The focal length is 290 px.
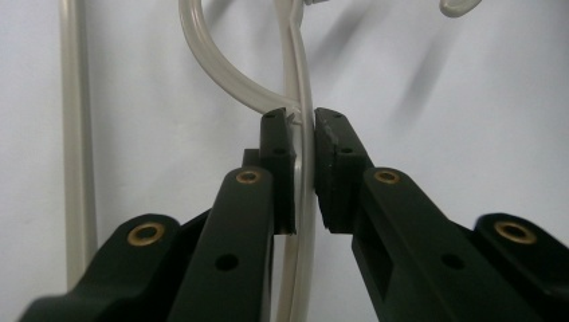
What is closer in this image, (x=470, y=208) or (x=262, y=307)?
(x=262, y=307)

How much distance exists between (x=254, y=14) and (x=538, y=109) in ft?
0.585

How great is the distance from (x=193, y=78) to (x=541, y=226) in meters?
0.195

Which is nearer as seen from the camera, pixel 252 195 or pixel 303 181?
pixel 252 195

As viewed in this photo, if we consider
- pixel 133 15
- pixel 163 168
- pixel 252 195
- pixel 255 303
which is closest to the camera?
pixel 255 303

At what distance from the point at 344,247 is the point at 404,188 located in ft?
0.214

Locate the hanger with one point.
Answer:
[303, 144]

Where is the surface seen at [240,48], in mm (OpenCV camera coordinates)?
(-22, -59, 154)

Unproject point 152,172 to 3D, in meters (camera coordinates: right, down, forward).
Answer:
(-0.058, 0.005, 0.129)

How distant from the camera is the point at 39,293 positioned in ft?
0.361

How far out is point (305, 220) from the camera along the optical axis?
0.099 meters

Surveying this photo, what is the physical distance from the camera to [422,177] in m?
0.148

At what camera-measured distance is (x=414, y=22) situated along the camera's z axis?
0.585 feet

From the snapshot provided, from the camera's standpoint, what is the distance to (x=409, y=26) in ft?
0.579

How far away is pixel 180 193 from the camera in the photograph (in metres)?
0.128

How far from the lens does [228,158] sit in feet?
0.446

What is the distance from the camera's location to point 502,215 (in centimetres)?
6.6

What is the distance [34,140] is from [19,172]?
15mm
